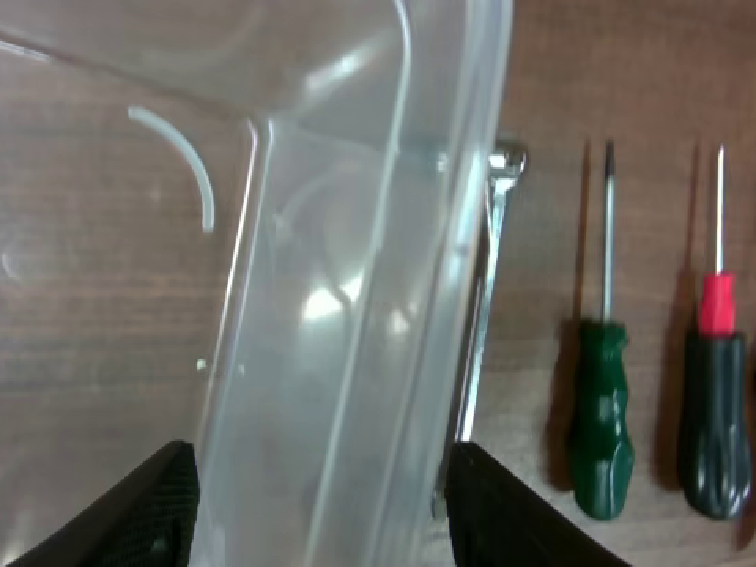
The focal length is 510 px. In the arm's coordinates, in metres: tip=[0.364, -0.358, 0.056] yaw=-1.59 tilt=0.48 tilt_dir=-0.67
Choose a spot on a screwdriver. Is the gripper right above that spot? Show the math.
Screwdriver: at (600, 451)
Where the gripper would land: (262, 376)
Gap right in the image ≈ 0.117 m
Gap up in the image ≈ -0.031 m
Image right, in the arm's axes = (cos(yaw), sin(yaw)) = (cos(-1.59), sin(-1.59)) = (-0.019, -1.000)
Image up, in the arm's axes = (-sin(yaw), cos(yaw)) = (1.000, -0.019)
Move = gap right × image right + gap up × image up = 0.117 × (-0.019, -1.000) + (-0.031) × (1.000, -0.019) = (-0.033, -0.116) m
Goal = tip + move = (0.364, -0.358) + (-0.033, -0.116) = (0.331, -0.474) m
Length of the move = √((-0.033)² + (-0.116)²) = 0.121 m
Lined up (within 0.02 m)? 0.121 ≥ 0.02, so no
